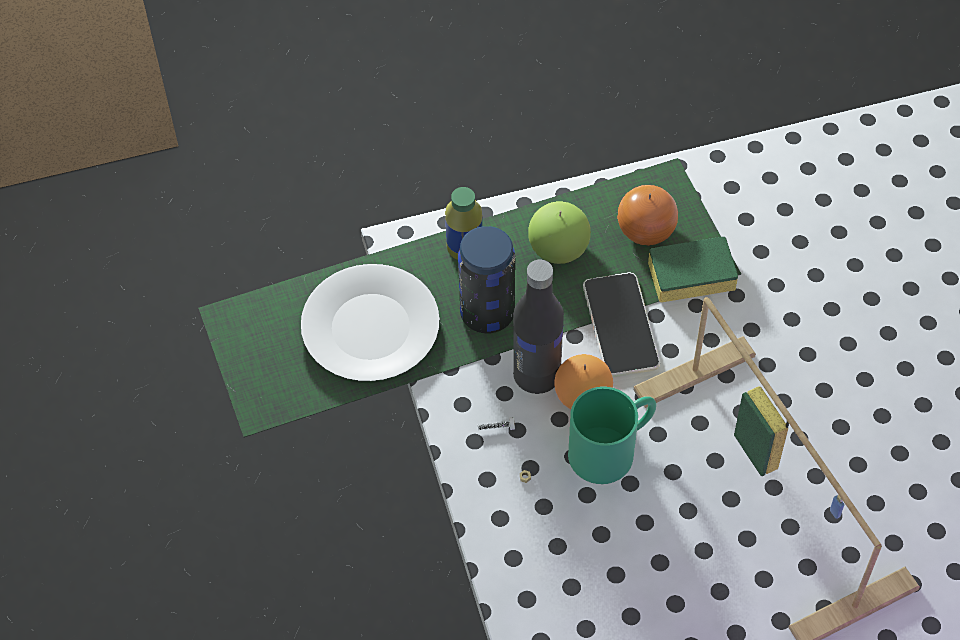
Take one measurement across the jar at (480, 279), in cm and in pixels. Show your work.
Real span: about 6.7 cm
Edge pixels: (459, 279), (514, 279)
Span in the image = 514 - 459 = 55 px
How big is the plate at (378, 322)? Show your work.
Real span: about 17.4 cm
Edge pixels: (301, 322), (438, 322)
Span in the image = 438 - 301 = 137 px
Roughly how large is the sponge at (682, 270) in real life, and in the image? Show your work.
Real span: about 10.6 cm
Edge pixels: (652, 275), (733, 262)
Span in the image = sqrt((733 - 652)^2 + (275 - 262)^2) = 82 px
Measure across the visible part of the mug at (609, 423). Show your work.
Real span: about 11.8 cm
Edge pixels: (595, 483), (618, 390)
Span in the image = sqrt((618 - 595)^2 + (483 - 390)^2) = 96 px
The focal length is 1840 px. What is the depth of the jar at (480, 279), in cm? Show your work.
Distance = focal length * real span / span in the image = 1840 * 6.7 / 55 = 224.1 cm
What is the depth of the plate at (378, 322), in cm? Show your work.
Distance = focal length * real span / span in the image = 1840 * 17.4 / 137 = 233.7 cm
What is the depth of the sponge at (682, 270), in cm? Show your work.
Distance = focal length * real span / span in the image = 1840 * 10.6 / 82 = 237.9 cm
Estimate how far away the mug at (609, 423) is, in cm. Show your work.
Distance = focal length * real span / span in the image = 1840 * 11.8 / 96 = 226.2 cm
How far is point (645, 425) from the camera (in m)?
2.28
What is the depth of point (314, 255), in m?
3.42
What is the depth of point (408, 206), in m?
3.47
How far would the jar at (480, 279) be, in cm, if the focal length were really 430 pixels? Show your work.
Distance = focal length * real span / span in the image = 430 * 6.7 / 55 = 52.4 cm
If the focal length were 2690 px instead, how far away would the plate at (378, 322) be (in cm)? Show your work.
Distance = focal length * real span / span in the image = 2690 * 17.4 / 137 = 341.6 cm
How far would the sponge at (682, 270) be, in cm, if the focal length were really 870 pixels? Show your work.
Distance = focal length * real span / span in the image = 870 * 10.6 / 82 = 112.5 cm
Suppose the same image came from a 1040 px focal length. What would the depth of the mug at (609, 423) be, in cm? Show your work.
Distance = focal length * real span / span in the image = 1040 * 11.8 / 96 = 127.8 cm
